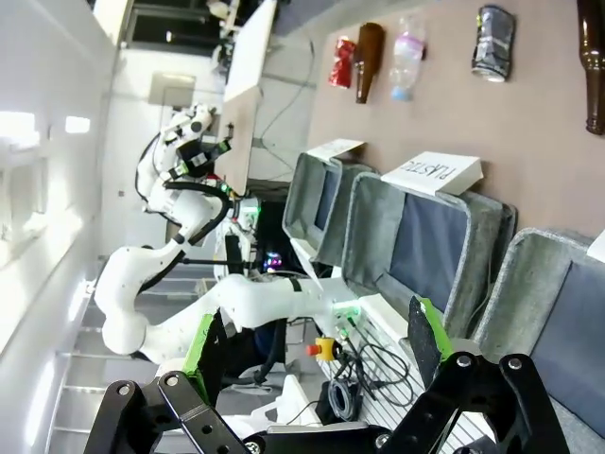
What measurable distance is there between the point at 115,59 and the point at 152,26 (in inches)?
29.22

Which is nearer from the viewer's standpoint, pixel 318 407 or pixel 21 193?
pixel 318 407

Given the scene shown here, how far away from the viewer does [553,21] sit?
31.0cm

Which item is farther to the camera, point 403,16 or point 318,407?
point 318,407

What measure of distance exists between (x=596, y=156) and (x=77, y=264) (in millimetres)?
4680

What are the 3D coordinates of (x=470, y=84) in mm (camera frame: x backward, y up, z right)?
(-472, 236, 268)

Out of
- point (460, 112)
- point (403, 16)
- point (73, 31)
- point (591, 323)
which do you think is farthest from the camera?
point (73, 31)

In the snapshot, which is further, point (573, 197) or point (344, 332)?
point (344, 332)

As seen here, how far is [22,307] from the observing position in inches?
79.58

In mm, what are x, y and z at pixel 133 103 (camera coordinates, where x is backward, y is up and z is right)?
(-4603, 1974, -2580)

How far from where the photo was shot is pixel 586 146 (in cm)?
29.8

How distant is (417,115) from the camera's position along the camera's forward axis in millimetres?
597

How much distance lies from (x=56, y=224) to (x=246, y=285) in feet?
10.186

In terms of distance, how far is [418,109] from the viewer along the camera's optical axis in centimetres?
59.5

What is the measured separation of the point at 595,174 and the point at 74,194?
4.383 m

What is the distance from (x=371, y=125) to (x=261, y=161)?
7.566 ft

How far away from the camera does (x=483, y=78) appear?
17.52 inches

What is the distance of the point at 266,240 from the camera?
2.167m

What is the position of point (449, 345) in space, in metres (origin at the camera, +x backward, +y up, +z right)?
(-0.108, -0.039, 0.051)

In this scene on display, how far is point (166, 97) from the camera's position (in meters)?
4.776

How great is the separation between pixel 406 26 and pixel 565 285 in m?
0.575

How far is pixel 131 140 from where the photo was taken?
4.781 metres

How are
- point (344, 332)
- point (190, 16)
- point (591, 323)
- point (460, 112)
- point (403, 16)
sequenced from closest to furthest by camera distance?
point (591, 323), point (460, 112), point (403, 16), point (344, 332), point (190, 16)
